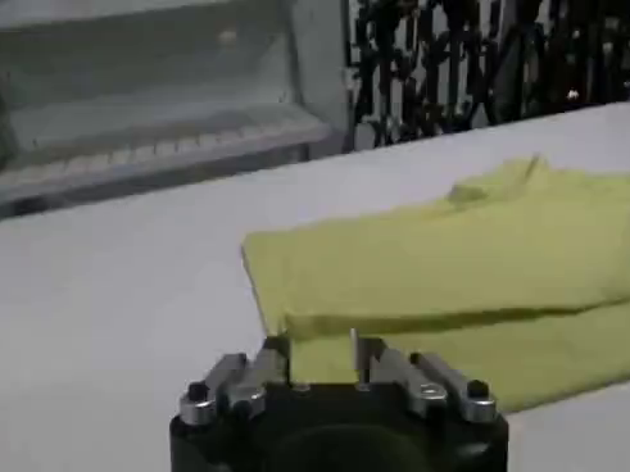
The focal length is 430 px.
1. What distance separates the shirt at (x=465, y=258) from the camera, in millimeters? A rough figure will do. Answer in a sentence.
The depth of the shirt at (x=465, y=258) is 412 mm.
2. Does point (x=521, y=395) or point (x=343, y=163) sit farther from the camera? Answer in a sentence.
From the camera's viewpoint, the farther of point (x=521, y=395) and point (x=343, y=163) is point (x=343, y=163).
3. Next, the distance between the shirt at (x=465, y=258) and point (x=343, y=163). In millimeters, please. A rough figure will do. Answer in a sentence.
As the crow flies, the shirt at (x=465, y=258) to point (x=343, y=163) is 335 mm.
